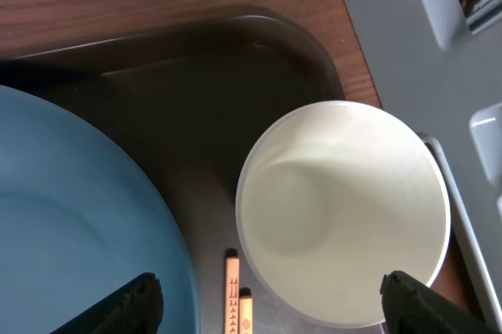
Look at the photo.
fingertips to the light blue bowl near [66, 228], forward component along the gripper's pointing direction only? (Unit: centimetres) That'd be 6.3 cm.
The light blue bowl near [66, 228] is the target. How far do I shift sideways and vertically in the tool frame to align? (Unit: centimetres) Shift 10.4 cm to the left and 2.3 cm down.
